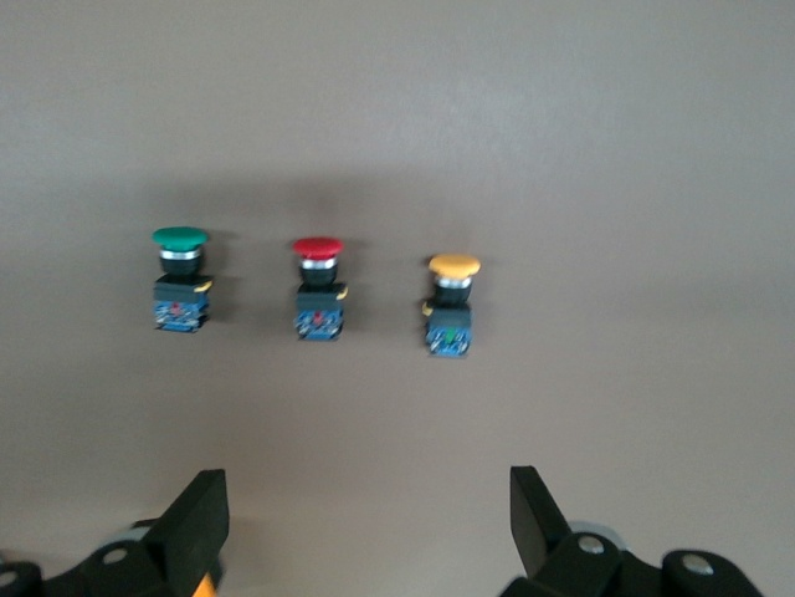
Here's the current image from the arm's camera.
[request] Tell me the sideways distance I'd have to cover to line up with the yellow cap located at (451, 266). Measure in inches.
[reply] Probably 2.1 inches right.
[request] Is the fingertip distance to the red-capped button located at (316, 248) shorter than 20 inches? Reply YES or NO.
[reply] YES
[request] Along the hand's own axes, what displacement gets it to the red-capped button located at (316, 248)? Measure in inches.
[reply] Shift 2.1 inches left, 3.0 inches up and 8.6 inches forward.
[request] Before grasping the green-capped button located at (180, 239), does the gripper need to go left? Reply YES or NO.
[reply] YES
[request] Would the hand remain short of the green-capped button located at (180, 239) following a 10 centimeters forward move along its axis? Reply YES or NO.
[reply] YES
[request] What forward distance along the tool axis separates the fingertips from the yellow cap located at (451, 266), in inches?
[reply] Still 8.7 inches.
